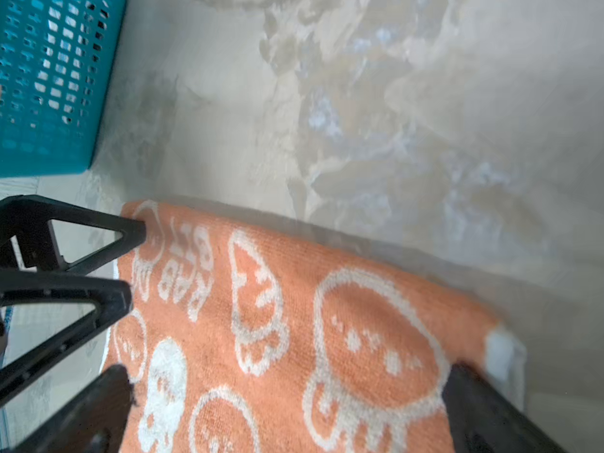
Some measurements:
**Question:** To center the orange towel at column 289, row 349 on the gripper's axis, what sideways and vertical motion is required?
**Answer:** 0.002m to the right, 0.029m down

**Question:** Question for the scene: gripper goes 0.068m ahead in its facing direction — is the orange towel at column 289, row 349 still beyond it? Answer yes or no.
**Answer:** no

